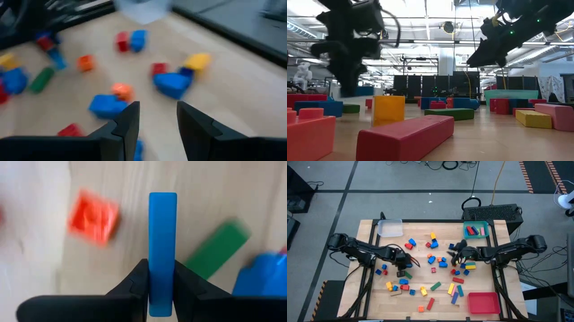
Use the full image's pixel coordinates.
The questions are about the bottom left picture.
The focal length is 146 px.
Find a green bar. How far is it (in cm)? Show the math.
Position in the image: (217, 248)
Opposite edges: (206, 237), (227, 259)
Size in pixels = sqrt((227 - 206)^2 + (259 - 237)^2) = 30 px
Actual size ≈ 2.7 cm
Distance = focal length * actual size / size in pixels = 146 * 2.7 / 30 = 13.1 cm
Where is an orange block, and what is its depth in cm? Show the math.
Position in the image: (93, 217)
Opposite edges: (72, 209), (116, 228)
Size in pixels = sqrt((116 - 72)^2 + (228 - 209)^2) = 48 px
Actual size ≈ 4.0 cm
Distance = focal length * actual size / size in pixels = 146 * 4.0 / 48 = 12.2 cm
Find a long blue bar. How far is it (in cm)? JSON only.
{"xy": [162, 241], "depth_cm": 8.1}
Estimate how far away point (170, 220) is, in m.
0.079
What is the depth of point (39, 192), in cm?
12.9
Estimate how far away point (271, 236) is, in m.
0.144
